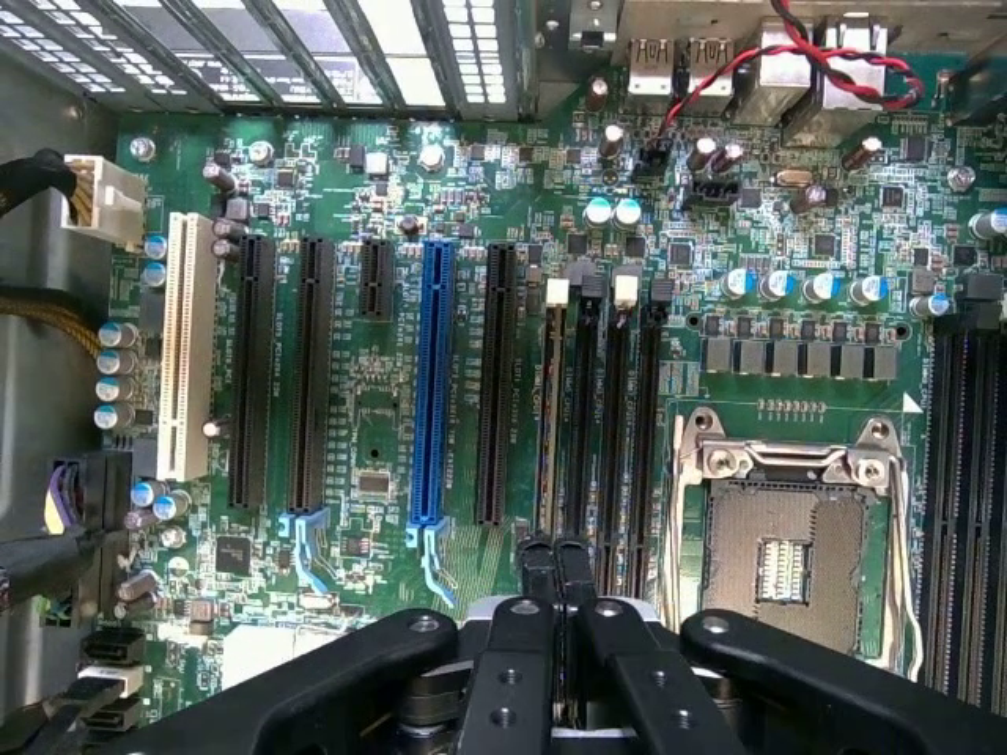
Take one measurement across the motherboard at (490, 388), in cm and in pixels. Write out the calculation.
Physical size ≈ 26.6 cm
Endpoints: (129, 409), (931, 364)
Apparent size = √((931 - 129)² + (409 - 364)²) = 803 px
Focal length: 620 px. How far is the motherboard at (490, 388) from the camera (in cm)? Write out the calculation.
Distance = focal length × physical size / apparent size = 620 × 26.6 / 803 = 20.5 cm
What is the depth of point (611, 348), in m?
0.199
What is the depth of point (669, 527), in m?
0.199
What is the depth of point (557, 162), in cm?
20.3
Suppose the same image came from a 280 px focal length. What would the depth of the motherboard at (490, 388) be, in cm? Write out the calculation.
Distance = focal length × physical size / apparent size = 280 × 26.6 / 803 = 9.3 cm
